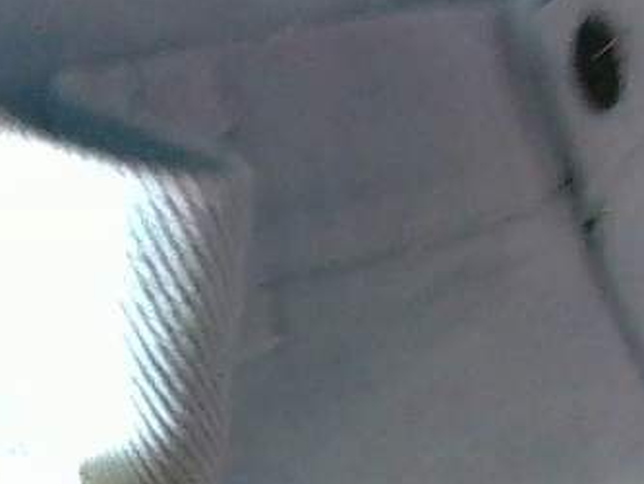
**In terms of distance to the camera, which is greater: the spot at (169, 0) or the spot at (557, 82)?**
The spot at (557, 82).

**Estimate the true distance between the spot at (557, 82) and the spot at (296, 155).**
65 mm.

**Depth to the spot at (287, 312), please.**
147 mm.

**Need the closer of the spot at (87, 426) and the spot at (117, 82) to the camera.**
The spot at (87, 426).

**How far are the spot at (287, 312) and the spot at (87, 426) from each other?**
55 mm.

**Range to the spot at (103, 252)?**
91 mm.

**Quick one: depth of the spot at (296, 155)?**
144 mm.

